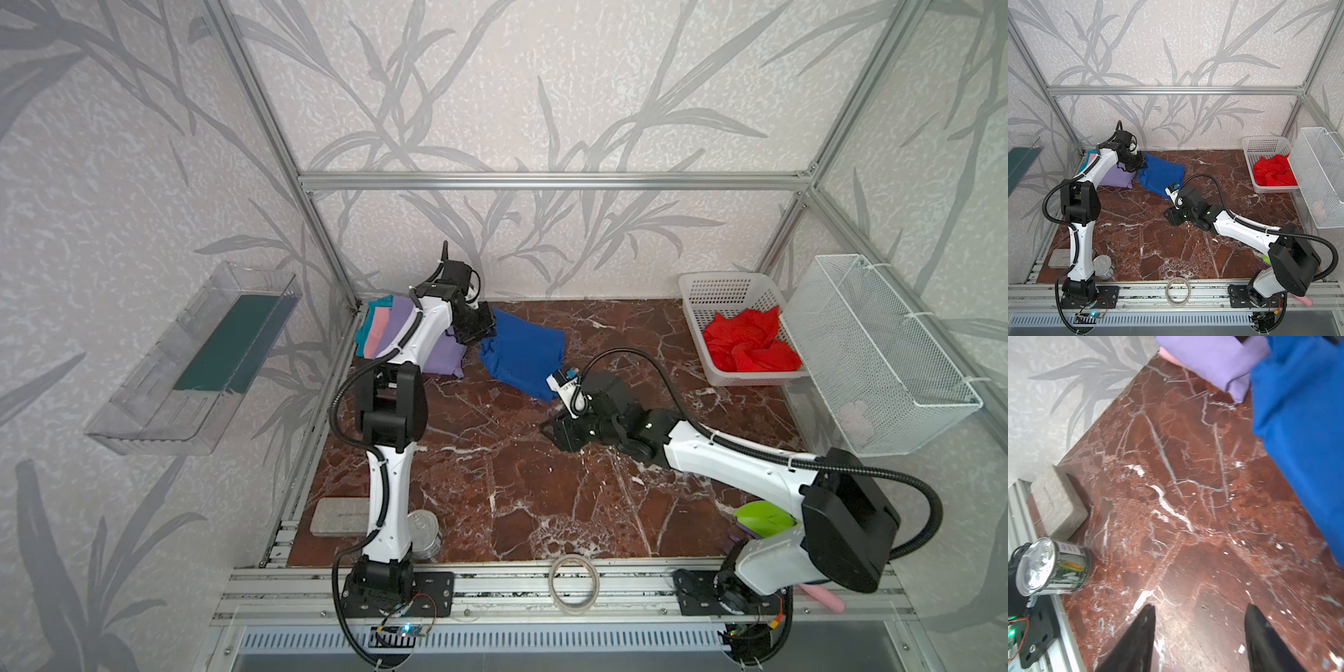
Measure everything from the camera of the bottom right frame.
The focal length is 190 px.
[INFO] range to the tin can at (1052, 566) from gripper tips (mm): 264
